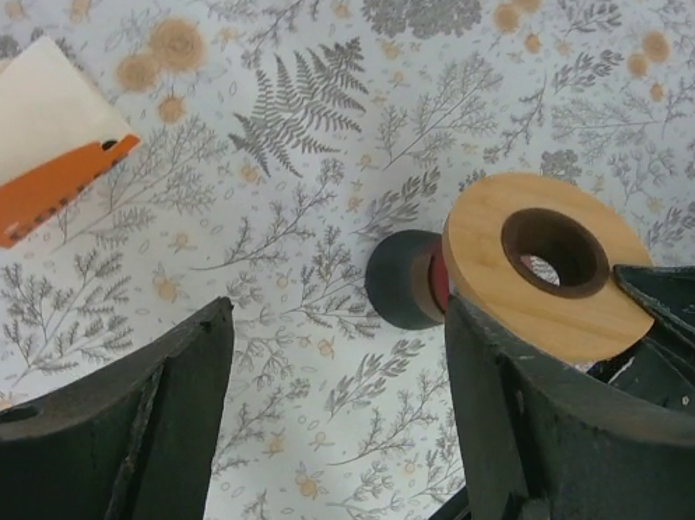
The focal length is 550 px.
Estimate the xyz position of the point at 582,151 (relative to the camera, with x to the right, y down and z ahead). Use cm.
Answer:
(25.1, -11.6, 58.0)

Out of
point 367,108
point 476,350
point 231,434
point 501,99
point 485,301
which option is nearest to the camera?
point 476,350

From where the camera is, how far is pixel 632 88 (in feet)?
2.00

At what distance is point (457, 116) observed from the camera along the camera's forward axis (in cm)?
53.2

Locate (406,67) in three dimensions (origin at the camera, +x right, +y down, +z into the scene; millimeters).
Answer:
(56, -184, 516)

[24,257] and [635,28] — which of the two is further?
[635,28]

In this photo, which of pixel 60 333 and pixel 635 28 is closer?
pixel 60 333

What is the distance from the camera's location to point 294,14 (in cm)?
48.2

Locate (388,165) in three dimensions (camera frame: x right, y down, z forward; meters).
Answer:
(0.037, -0.087, 0.505)

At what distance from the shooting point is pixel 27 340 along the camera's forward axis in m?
0.40

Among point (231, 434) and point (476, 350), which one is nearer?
point (476, 350)

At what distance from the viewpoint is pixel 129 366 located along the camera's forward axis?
9.7 cm

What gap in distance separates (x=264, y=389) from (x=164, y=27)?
12.28 inches

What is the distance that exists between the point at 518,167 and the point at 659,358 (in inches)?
10.36

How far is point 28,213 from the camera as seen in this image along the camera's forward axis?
0.36 metres

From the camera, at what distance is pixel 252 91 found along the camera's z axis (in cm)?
46.6

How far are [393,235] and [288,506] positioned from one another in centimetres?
24.7

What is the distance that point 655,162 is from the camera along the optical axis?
0.61 m

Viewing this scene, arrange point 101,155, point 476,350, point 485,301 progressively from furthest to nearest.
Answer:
1. point 101,155
2. point 485,301
3. point 476,350

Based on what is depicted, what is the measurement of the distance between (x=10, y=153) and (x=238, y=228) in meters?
0.17

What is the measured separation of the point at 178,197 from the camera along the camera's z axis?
17.41 inches

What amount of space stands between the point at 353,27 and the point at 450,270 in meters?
0.31

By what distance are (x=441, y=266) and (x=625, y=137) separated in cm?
35.9
